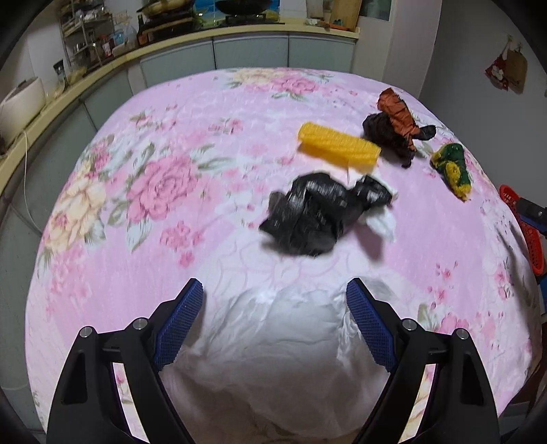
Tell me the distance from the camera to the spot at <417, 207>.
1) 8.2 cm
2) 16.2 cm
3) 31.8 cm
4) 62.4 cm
2
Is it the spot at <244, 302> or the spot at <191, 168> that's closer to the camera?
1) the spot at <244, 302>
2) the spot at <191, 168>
1
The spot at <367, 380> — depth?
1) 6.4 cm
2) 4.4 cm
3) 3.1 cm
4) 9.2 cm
4
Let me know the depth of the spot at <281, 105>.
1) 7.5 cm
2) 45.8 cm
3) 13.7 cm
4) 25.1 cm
4
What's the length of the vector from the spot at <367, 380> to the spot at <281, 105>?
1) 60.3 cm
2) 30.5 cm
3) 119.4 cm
2
